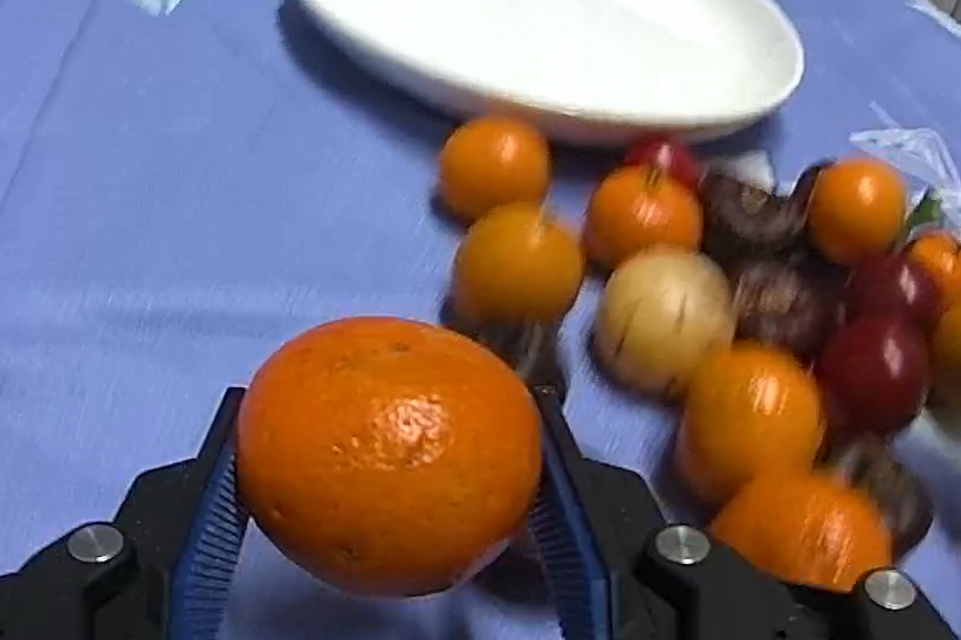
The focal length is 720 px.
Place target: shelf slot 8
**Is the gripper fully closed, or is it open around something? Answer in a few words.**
Partly open, around an orange fruit

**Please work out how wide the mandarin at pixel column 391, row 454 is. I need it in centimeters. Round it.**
In reality, the mandarin at pixel column 391, row 454 is 4 centimetres wide.

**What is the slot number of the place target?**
The place target is slot number 8.

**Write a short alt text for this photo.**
Gripper holding an orange citrus fruit

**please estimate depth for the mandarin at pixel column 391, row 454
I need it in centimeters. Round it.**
The camera sees the mandarin at pixel column 391, row 454 at a depth of 9 centimetres.

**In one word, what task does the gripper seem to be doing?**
Sorting

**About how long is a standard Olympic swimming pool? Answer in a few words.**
50 metres

